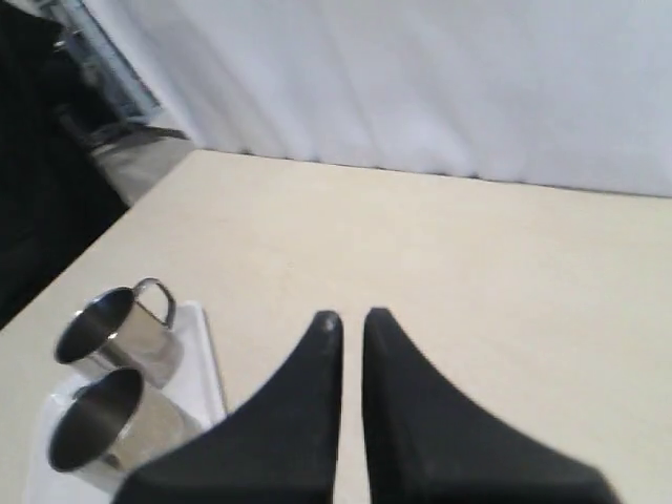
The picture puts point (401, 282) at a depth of 48cm.
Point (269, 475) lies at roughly 5cm from the camera.
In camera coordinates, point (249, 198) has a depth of 74cm.
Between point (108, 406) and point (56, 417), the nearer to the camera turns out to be point (108, 406).
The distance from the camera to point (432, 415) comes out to 7cm.
